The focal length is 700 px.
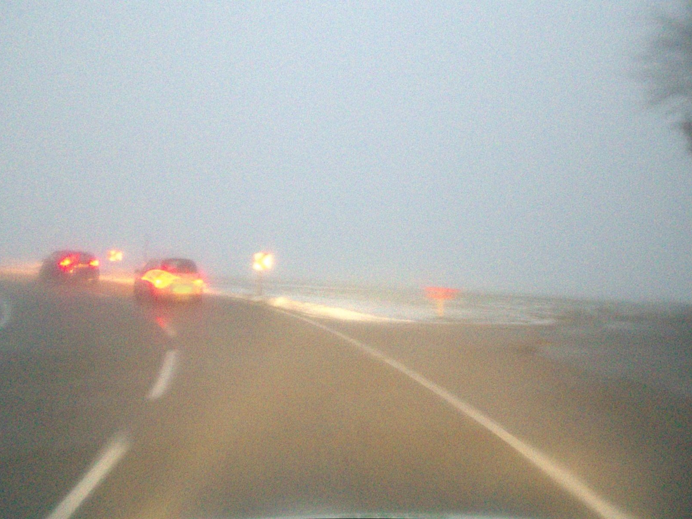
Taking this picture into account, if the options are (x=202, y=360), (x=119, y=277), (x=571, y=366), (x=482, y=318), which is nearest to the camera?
(x=571, y=366)

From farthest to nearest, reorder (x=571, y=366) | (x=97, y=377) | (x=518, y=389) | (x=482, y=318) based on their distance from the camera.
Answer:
(x=482, y=318), (x=571, y=366), (x=97, y=377), (x=518, y=389)

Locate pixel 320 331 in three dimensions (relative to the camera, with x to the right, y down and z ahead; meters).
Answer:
(-0.54, 1.46, 14.96)

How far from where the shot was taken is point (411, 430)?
6690 mm

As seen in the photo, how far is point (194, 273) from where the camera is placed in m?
21.5

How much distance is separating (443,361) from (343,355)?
1689mm

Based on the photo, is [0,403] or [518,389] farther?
[518,389]

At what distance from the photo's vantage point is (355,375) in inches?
377

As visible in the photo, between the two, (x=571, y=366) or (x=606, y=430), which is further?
(x=571, y=366)

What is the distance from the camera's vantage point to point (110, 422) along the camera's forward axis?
6919 mm

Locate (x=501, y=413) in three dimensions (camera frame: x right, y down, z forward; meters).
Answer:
(1.61, 1.51, 7.19)

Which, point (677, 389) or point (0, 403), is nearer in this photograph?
point (0, 403)

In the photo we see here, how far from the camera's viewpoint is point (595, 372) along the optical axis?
9.97 metres

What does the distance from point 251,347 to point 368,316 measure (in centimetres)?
623

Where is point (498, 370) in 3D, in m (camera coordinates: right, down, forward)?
(2.17, 1.50, 9.93)

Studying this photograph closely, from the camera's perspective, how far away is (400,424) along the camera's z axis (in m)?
6.84

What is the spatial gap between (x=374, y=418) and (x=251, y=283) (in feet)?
60.0

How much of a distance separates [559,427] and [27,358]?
846cm

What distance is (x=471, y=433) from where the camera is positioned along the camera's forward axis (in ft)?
20.9

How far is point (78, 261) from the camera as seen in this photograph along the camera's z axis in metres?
30.7

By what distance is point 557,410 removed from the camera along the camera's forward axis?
7347 millimetres

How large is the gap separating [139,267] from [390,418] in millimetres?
34285

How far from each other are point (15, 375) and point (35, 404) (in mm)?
2186
